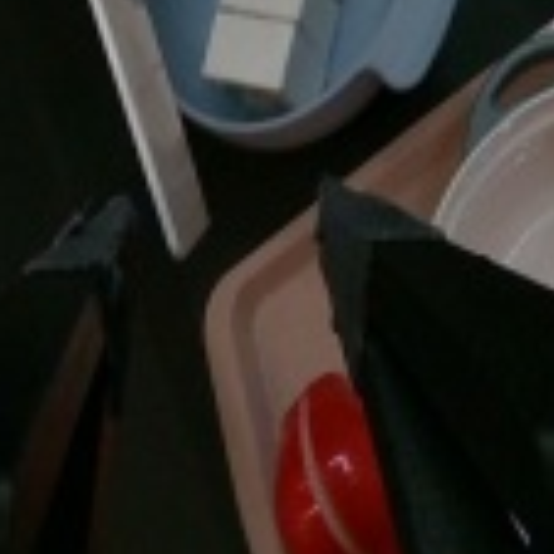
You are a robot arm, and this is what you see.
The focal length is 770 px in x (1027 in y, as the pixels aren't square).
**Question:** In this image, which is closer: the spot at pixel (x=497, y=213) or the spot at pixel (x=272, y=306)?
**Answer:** the spot at pixel (x=497, y=213)

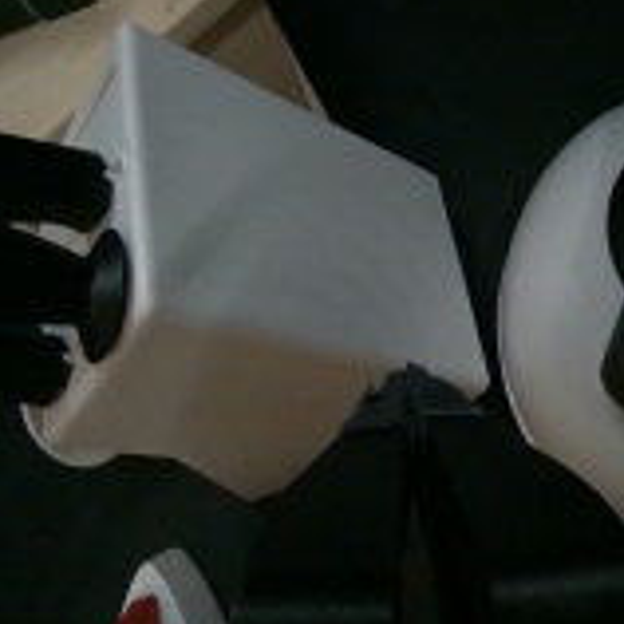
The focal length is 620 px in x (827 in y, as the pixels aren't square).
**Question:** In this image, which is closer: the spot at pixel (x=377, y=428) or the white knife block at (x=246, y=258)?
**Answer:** the spot at pixel (x=377, y=428)

